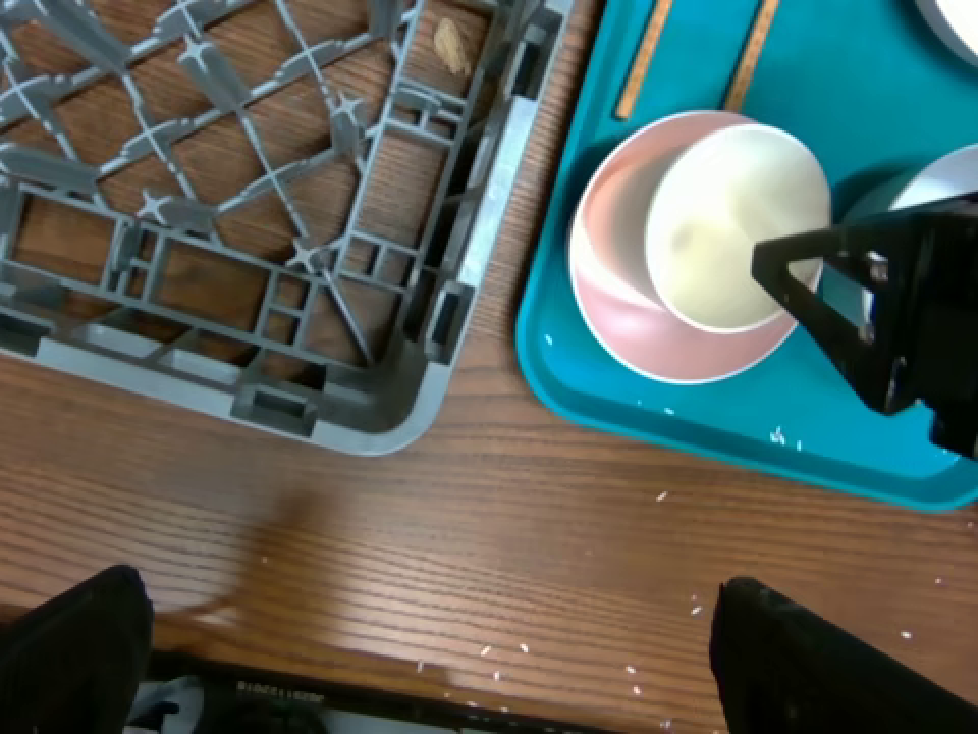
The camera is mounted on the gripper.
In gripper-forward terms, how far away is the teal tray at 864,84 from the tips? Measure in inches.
11.6
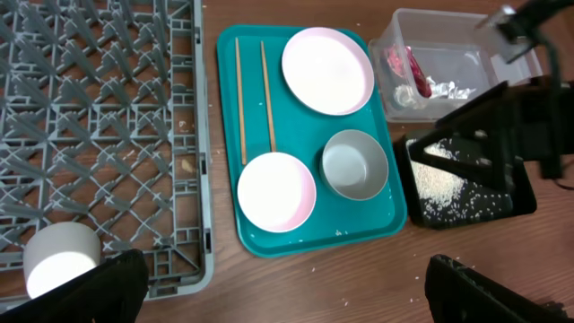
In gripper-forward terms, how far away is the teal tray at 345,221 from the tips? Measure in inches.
13.2
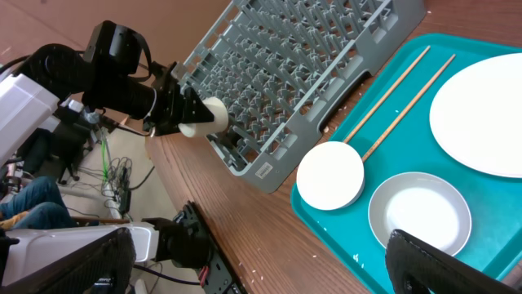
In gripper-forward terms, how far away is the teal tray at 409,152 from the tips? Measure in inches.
12.6
